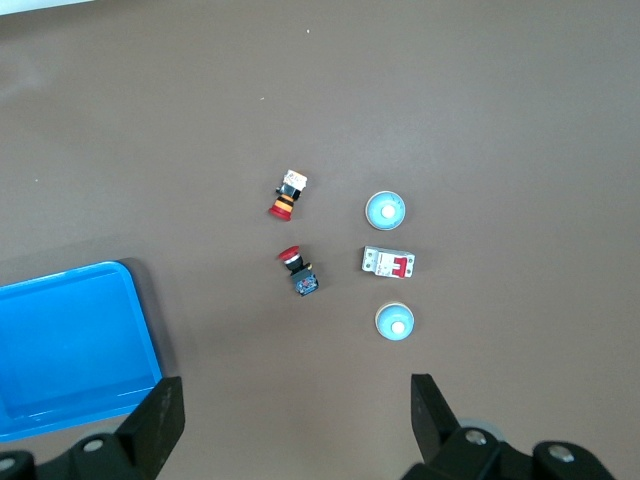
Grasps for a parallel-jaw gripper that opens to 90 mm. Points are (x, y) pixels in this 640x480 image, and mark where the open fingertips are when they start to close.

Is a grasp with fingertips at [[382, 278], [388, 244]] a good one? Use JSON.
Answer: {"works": true}

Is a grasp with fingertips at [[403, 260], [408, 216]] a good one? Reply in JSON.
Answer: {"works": false, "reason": "finger_hits_object"}

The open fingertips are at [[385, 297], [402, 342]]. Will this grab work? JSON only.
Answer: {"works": true}

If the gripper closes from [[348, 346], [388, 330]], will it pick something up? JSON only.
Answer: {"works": false, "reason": "finger_hits_object"}

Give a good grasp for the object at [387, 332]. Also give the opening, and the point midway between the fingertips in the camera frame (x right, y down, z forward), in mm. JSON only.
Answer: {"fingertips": [[372, 330], [415, 309]], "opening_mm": 80, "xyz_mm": [121, 132, 652]}

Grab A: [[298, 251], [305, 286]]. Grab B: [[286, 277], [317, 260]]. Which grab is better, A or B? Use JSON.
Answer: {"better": "B", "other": "too_narrow"}

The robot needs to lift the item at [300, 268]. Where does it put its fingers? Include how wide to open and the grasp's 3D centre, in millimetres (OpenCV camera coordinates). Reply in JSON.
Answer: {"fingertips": [[286, 276], [317, 261]], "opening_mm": 57, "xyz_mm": [-34, 45, 647]}

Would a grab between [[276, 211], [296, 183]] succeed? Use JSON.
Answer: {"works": false, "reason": "too_narrow"}

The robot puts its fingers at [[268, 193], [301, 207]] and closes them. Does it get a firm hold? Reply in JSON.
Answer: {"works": true}

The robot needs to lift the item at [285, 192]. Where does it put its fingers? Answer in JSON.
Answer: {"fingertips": [[272, 187], [303, 201]]}

